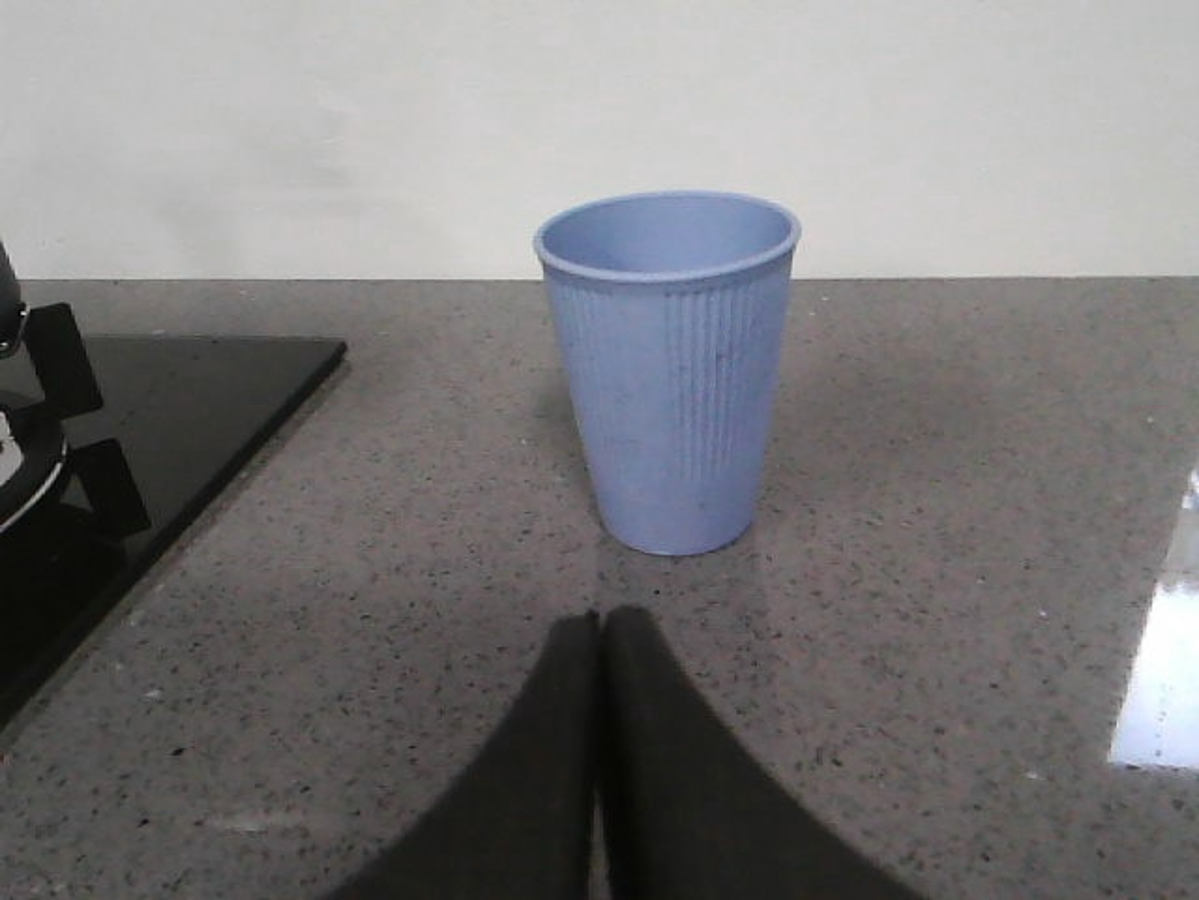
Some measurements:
The length of the cup is what? Report lengths in millimeters. A rough figure will do. Just the number.
124

width of the cup? Report lengths in millimeters. A rough figure will do. Just the number.
65

